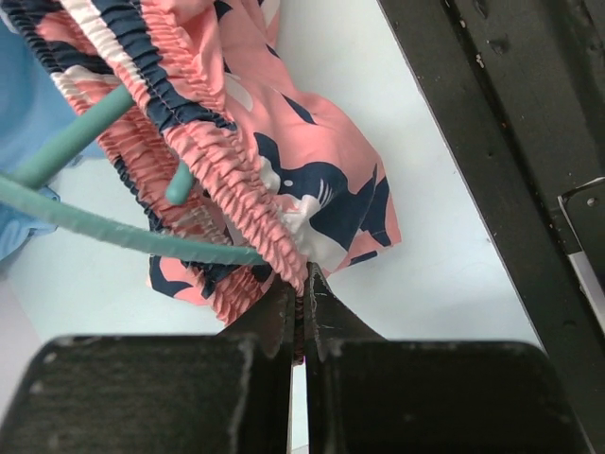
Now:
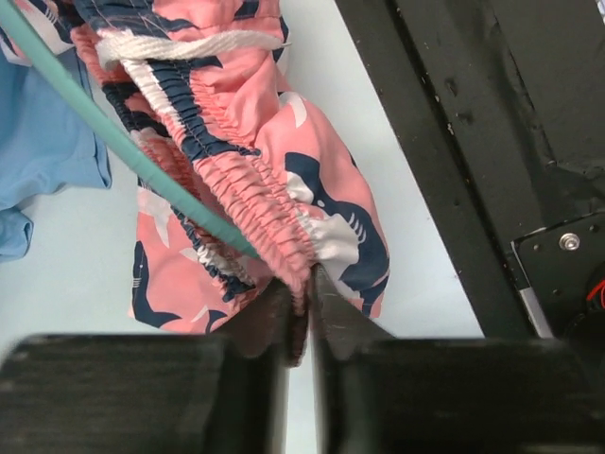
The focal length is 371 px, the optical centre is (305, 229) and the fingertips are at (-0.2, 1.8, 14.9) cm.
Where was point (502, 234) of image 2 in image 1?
[546, 187]
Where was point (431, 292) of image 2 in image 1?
[459, 258]
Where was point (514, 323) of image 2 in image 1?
[562, 294]
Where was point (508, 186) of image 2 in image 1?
[554, 128]
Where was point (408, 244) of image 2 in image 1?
[431, 203]
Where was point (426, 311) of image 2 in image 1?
[454, 280]
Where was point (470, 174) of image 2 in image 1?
[506, 116]
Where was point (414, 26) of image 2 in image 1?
out of view
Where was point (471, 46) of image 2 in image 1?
out of view
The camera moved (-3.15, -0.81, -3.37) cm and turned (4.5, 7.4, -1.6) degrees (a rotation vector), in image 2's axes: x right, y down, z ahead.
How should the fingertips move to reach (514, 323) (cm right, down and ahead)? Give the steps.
Same point in image 1: (562, 294)
Lens distortion: small
Without the rotation = (562, 294) rotated by (-4.5, -7.4, 1.6) degrees = (498, 325)
Disparity in x = 498 - 514 = -16 px
Pixels from centre = 498 - 305 = 193 px
Depth = (focal length * move right - pixels from centre * move ahead) / disparity = (371 * (-3.15) - 193 * (-3.37)) / (-16) = (-1168.65 - (-650.41)) / (-16) = -518.24 / (-16) = 32.4 cm
Right of the camera ~ 18.4 cm
Down from the camera ~ 8.3 cm
From the fingertips = (right, down, depth) - fingertips = (18.4, 8.3, 32.4) - (-0.2, 1.8, 14.9) = (18.6, 6.5, 17.5) cm
If I closed now, would that point be between the fingertips? no
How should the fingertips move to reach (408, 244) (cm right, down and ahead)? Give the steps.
Same point in image 1: (431, 203)
Lens distortion: small
Without the rotation = (431, 203) rotated by (-4.5, -7.4, 1.6) degrees = (380, 235)
Disparity in x = 380 - 408 = -28 px
Pixels from centre = 380 - 305 = 75 px
Depth = (focal length * move right - pixels from centre * move ahead) / disparity = (371 * (-3.15) - 75 * (-3.37)) / (-28) = (-1168.65 - (-252.75)) / (-28) = -915.9 / (-28) = 32.7 cm
Right of the camera = (x - centre x) * depth / focal length = (408 - 305) * 32.7 / 371 = 9.1 cm
Down from the camera = (y - centre y) * depth / focal length = (244 - 229) * 32.7 / 371 = 1.3 cm
From the fingertips = (right, down, depth) - fingertips = (9.1, 1.3, 32.7) - (-0.2, 1.8, 14.9) = (9.3, -0.5, 17.8) cm
If I closed now, would that point be between the fingertips? no
